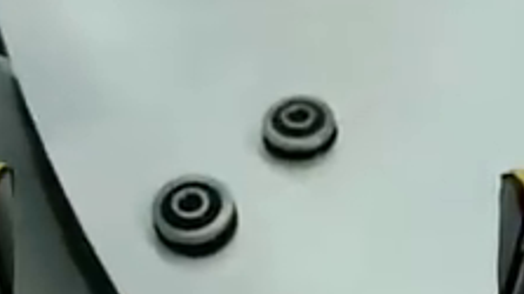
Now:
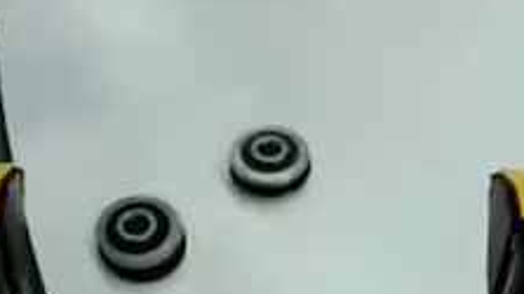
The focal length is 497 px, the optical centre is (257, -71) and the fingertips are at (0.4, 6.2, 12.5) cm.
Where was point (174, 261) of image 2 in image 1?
[226, 234]
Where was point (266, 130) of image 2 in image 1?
[293, 99]
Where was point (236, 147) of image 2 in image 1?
[266, 117]
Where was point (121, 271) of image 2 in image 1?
[177, 248]
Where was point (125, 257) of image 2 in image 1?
[181, 234]
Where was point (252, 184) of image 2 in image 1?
[285, 150]
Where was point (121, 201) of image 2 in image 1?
[172, 181]
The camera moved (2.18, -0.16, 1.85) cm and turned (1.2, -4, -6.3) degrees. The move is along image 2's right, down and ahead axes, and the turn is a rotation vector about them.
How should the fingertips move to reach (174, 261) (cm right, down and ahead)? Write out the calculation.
Match in image 1: (226, 234)
Lens distortion: too large to triangulate
Depth ≈ 19.1 cm
Right of the camera ≈ -3.9 cm
Down from the camera ≈ 15.4 cm
From the fingertips = (right, down, depth) - fingertips = (-3.9, 15.4, 19.1) - (0.4, 6.2, 12.5) = (-4.3, 9.2, 6.6) cm
Is that point where the fingertips would close? no
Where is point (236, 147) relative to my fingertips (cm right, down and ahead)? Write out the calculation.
Match in image 1: (266, 117)
Lens distortion: large, but it has little effect on this depth
With the camera's turn undone = (266, 117) rotated by (-1.2, 4, 6.3) degrees = (279, 131)
Parallax in x = 279 - 236 = 43 px
Pixels from centre = 279 - 257 = 22 px
Depth = (focal length * move right - pixels from centre * move ahead) / parallax = (497 * 2.18 - 22 * 1.85) / 43 = (1083.46 - 40.7) / 43 = 1042.76 / 43 = 24.3 cm
Right of the camera ≈ -1.1 cm
Down from the camera ≈ 11.3 cm
From the fingertips = (right, down, depth) - fingertips = (-1.1, 11.3, 24.3) - (0.4, 6.2, 12.5) = (-1.5, 5.1, 11.8) cm
Is that point where the fingertips would close? no
